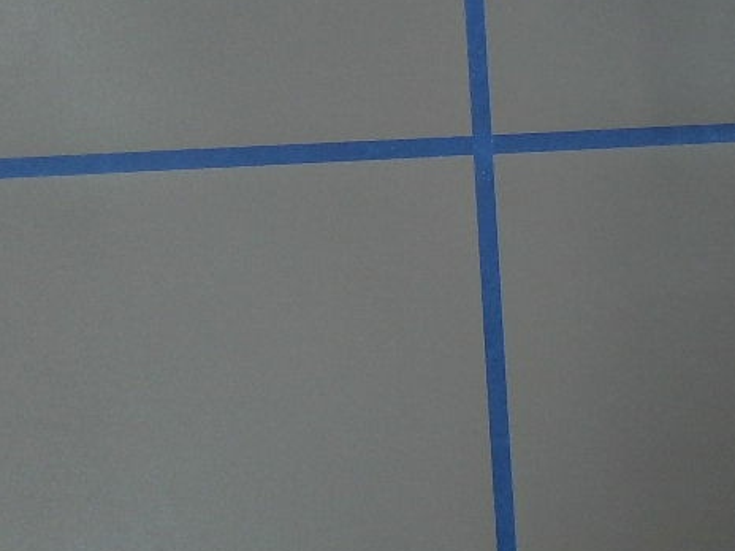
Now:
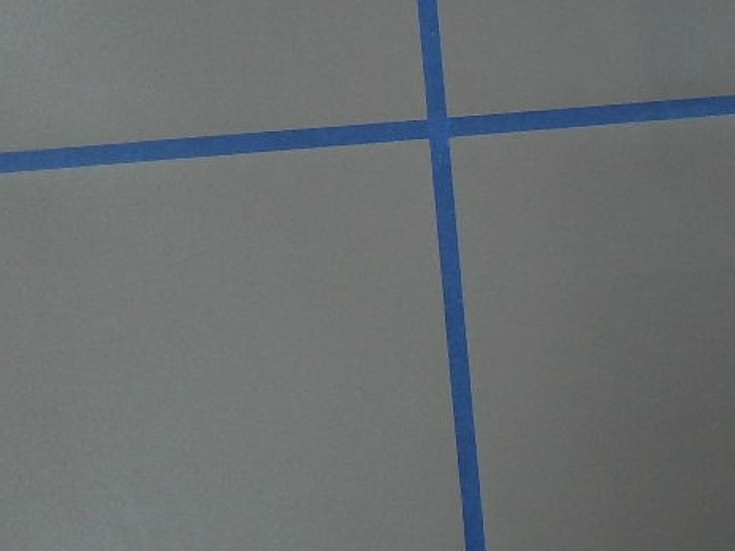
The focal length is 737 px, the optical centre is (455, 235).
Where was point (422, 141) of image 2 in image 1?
[466, 157]
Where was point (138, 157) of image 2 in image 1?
[185, 164]
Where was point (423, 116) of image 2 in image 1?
[468, 132]
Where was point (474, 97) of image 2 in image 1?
[518, 115]
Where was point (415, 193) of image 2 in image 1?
[457, 209]
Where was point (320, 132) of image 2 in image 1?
[365, 145]
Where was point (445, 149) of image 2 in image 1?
[489, 166]
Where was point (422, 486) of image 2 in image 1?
[455, 500]
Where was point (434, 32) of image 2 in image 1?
[481, 50]
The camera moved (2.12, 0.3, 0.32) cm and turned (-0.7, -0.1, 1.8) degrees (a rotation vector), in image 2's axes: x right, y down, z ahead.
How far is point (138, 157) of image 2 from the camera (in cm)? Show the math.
Same point in image 1: (185, 164)
Lens distortion: small
Corrected for the turn = (185, 164) rotated by (0.7, 0.1, -1.8) degrees = (184, 163)
Parallax in x = 184 - 138 = 46 px
Pixels from centre = 184 - 455 = -271 px
Depth = (focal length * move right - pixels from centre * move ahead) / parallax = (737 * 2.12 - (-271) * 0.32) / 46 = (1562.44 - (-86.72)) / 46 = 1649.16 / 46 = 35.9 cm
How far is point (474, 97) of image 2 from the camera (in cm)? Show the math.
Same point in image 1: (518, 115)
Lens distortion: small
Corrected for the turn = (518, 115) rotated by (0.7, 0.1, -1.8) degrees = (515, 104)
Parallax in x = 515 - 474 = 41 px
Pixels from centre = 515 - 455 = 60 px
Depth = (focal length * move right - pixels from centre * move ahead) / parallax = (737 * 2.12 - 60 * 0.32) / 41 = (1562.44 - 19.2) / 41 = 1543.24 / 41 = 37.6 cm
